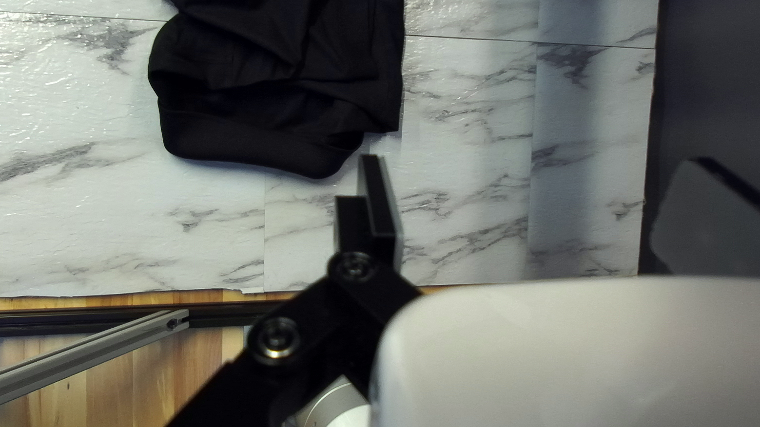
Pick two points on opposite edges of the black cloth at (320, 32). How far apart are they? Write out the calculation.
Real size ≈ 22.9 cm
Edges: (177, 14), (403, 43)
Size in pixels = √((403 - 177)² + (43 - 14)²) = 228 px
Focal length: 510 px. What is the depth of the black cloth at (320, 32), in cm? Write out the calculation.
Distance from the camera = focal length × real size / size in pixels = 510 × 22.9 / 228 = 51.2 cm
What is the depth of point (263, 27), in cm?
49.2
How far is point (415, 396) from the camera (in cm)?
6.4
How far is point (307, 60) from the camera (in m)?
0.507
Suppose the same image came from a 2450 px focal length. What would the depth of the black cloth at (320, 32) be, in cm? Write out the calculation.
Distance from the camera = focal length × real size / size in pixels = 2450 × 22.9 / 228 = 246.1 cm
